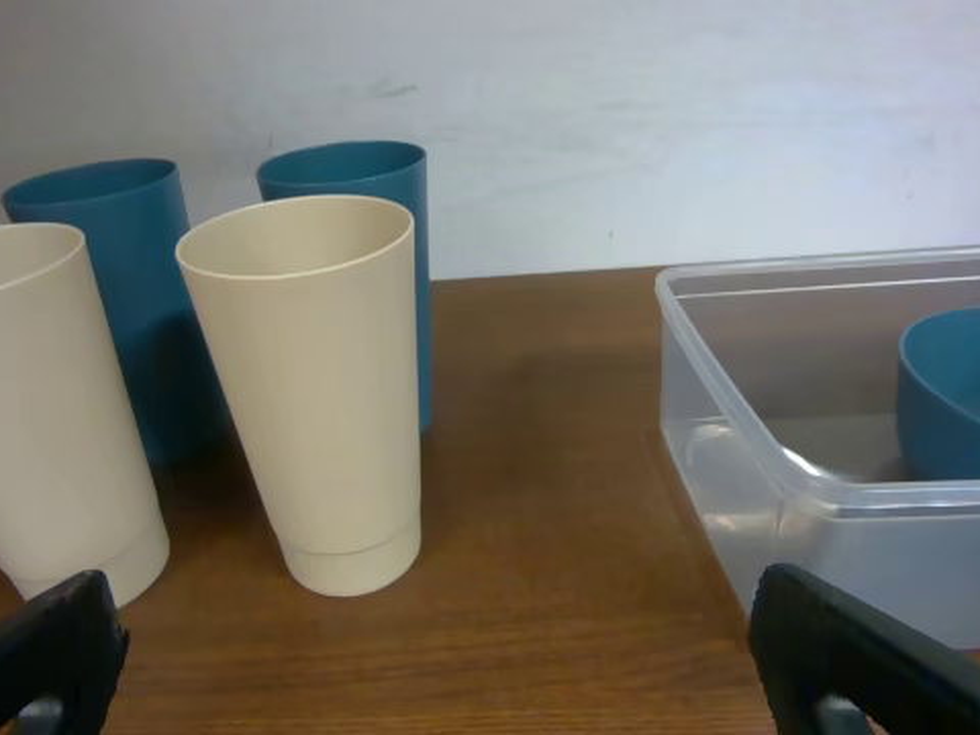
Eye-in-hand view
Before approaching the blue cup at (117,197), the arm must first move 0.16 metres to the left and 0.01 metres up.
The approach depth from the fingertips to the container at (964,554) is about 0.10 metres.
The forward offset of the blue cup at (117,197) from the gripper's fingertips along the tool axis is 0.26 metres.
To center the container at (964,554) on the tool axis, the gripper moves 0.18 metres to the right and 0.08 metres down.
